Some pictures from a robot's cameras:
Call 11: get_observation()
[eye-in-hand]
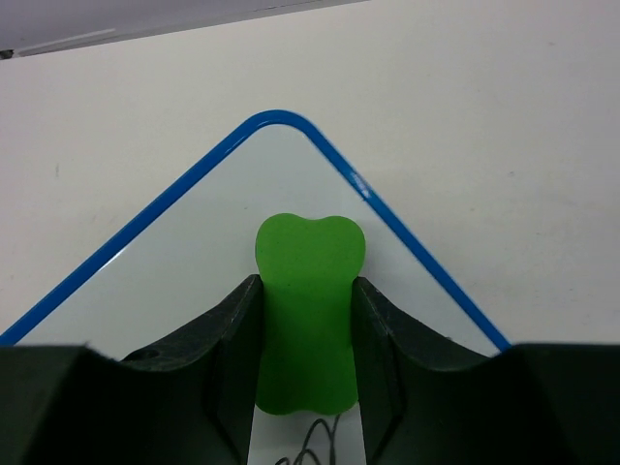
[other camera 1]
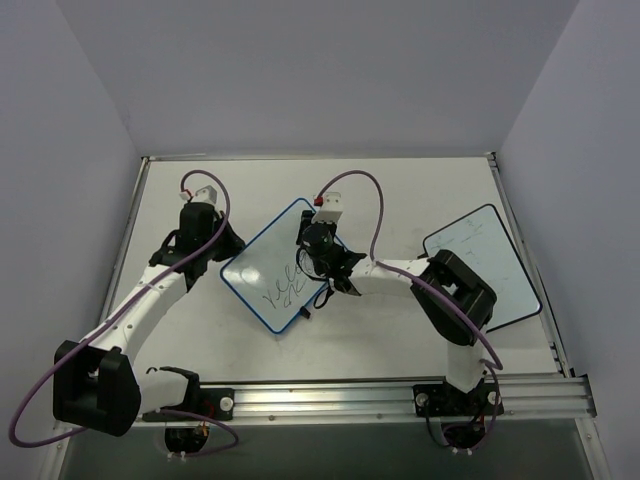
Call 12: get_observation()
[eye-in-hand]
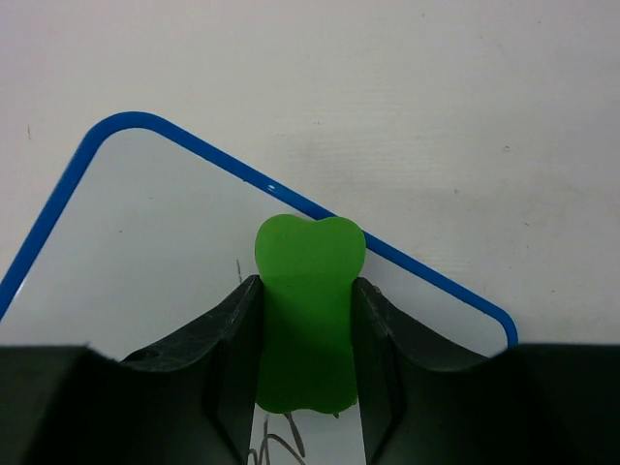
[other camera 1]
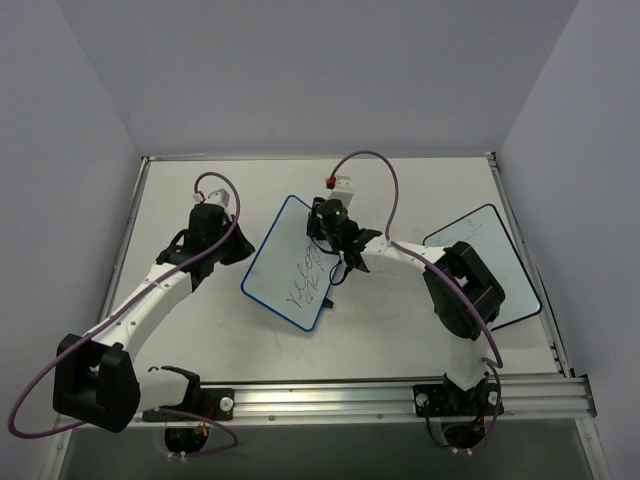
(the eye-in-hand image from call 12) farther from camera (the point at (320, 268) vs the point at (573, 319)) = The point at (573, 319)
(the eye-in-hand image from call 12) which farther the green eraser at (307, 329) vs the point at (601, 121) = The point at (601, 121)
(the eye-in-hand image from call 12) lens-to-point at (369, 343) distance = 9.6cm
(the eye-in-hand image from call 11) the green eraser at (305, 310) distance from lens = 13.4cm
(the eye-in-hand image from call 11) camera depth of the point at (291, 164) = 14.6cm
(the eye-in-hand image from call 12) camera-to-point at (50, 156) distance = 35.7cm
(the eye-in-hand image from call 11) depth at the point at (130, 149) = 37.5cm
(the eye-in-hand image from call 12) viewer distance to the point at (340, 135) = 26.9cm
